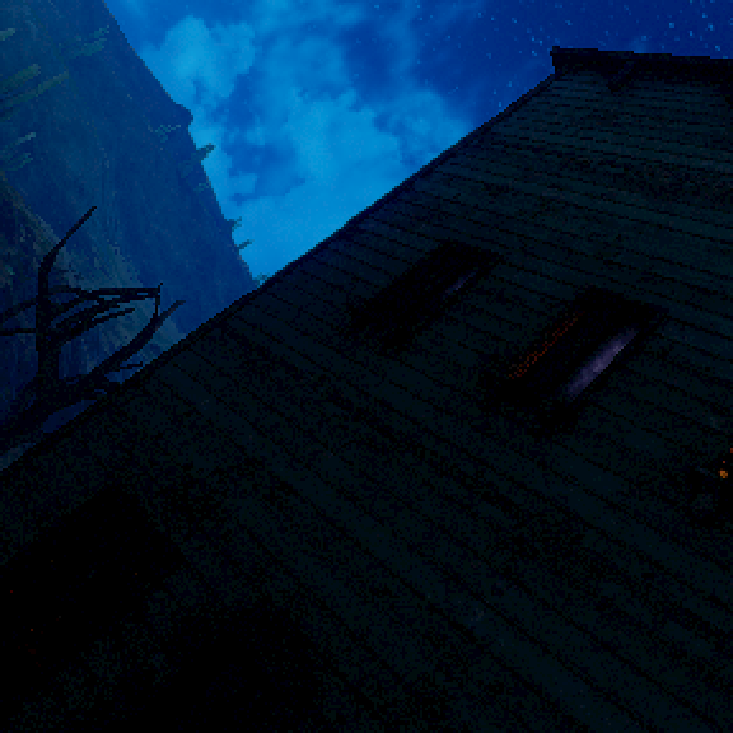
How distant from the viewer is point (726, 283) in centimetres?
644

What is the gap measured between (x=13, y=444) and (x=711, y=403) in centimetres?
1354

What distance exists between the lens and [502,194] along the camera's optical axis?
8938 millimetres

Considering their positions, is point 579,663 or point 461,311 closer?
point 579,663

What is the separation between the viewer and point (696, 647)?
4.51m

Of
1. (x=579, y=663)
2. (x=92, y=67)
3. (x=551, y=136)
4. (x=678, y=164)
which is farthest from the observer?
(x=92, y=67)

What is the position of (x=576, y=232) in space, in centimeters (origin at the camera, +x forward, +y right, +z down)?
(780, 209, -132)

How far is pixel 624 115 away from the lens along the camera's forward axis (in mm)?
9243

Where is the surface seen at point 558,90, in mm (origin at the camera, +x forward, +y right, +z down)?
(10450, 2598, -3755)

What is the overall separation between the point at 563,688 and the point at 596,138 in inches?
252

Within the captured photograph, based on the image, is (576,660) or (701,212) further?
(701,212)

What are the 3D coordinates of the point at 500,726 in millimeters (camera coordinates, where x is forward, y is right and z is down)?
(4712, 762, 1930)

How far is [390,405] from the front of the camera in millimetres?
7020

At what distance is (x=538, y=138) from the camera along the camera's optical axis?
960cm

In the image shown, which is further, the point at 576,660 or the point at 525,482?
the point at 525,482

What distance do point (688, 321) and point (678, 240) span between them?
1189 millimetres

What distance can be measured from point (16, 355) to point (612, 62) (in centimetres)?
2541

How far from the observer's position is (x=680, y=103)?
8970 millimetres

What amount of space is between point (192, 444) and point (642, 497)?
161 inches

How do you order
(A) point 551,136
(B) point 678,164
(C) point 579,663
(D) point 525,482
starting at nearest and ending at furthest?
(C) point 579,663
(D) point 525,482
(B) point 678,164
(A) point 551,136

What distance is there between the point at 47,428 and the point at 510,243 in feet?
91.2

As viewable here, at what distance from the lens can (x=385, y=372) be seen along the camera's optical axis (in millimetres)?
7378

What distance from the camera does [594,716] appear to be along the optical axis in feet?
14.8
